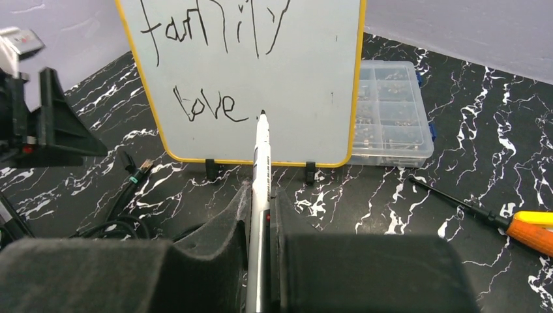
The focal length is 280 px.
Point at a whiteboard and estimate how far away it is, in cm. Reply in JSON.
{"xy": [237, 58], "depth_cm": 33.6}
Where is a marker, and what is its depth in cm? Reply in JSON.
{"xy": [261, 135], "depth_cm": 17.5}
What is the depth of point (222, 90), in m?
0.36
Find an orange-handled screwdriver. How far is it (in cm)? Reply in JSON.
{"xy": [535, 236], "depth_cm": 31.9}
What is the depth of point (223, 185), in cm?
42.9
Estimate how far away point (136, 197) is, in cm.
43.4
